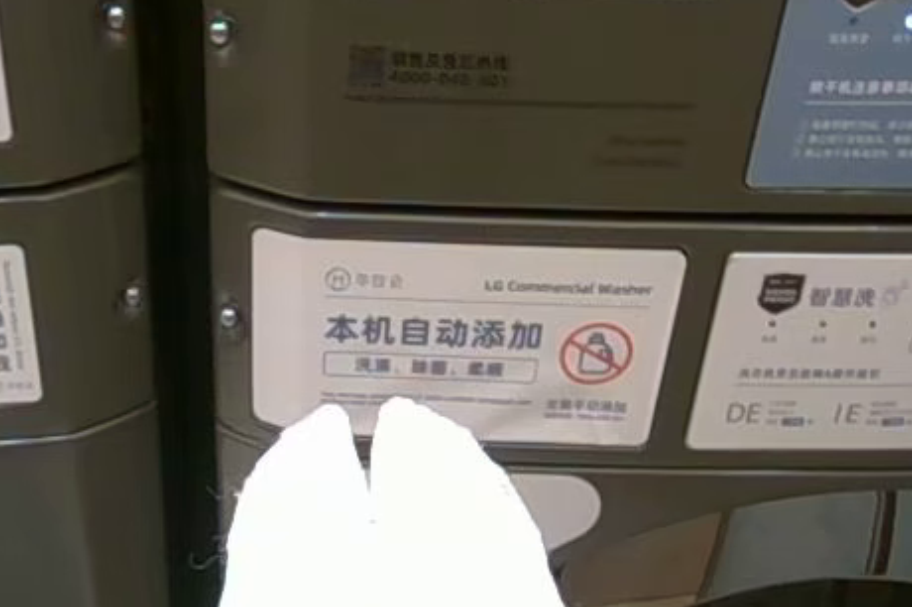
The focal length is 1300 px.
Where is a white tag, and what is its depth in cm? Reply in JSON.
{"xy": [496, 330], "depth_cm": 58.3}
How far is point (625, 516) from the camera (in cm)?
64.5
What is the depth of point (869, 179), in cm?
53.1
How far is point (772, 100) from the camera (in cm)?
51.1
